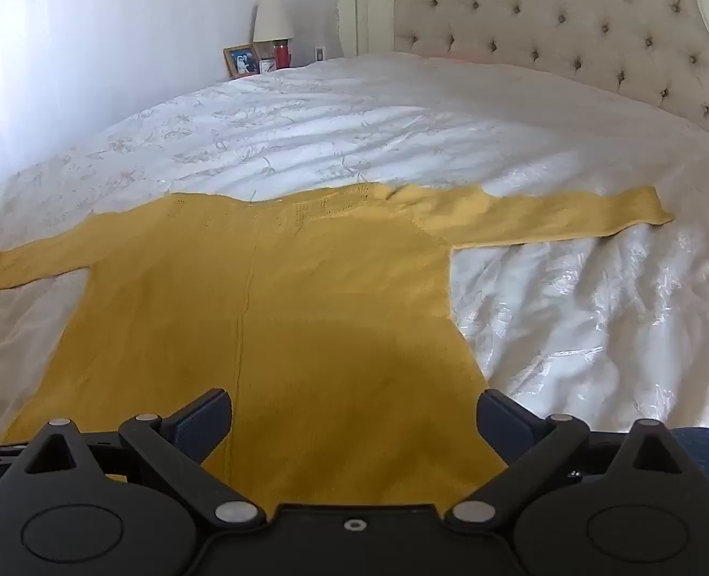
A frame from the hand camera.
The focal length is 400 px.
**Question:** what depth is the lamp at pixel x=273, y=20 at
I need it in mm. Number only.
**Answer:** 1580

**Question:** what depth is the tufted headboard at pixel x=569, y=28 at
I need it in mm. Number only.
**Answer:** 1018

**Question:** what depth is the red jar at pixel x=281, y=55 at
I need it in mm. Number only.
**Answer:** 1482

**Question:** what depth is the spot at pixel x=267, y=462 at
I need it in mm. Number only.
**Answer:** 253

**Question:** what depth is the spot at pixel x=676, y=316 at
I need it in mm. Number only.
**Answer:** 333

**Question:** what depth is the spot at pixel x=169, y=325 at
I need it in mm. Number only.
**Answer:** 354

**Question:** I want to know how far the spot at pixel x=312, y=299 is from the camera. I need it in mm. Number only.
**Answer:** 376

